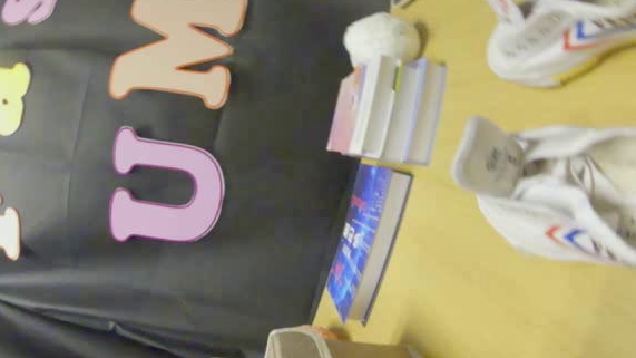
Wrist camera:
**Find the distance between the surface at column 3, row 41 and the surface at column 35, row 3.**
~6.8 in

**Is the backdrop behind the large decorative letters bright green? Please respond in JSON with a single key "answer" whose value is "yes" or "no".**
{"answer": "no"}

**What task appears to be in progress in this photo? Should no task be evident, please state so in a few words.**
No clear task is evident

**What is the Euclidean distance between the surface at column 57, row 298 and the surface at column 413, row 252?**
~40.2 in

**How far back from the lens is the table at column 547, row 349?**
~7.9 in

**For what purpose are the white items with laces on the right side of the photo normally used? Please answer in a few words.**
Wearing on the feet

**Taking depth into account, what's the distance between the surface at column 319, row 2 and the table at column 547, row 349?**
~38.2 in

